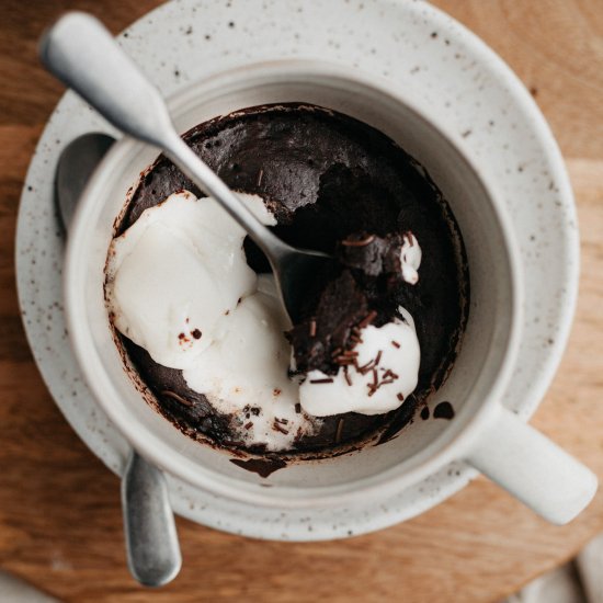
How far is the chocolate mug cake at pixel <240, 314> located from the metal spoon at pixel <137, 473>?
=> roughly 1.9 in
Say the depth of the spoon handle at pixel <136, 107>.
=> roughly 8.3 in
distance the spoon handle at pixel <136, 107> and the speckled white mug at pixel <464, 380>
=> roughly 3.8 in
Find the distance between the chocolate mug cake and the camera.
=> roughly 10.3 in
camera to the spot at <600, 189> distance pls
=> roughly 11.2 in
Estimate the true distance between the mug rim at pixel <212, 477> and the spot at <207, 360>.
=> roughly 1.6 in
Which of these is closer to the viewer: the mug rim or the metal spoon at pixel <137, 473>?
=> the mug rim
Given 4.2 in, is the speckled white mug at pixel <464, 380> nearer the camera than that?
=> no
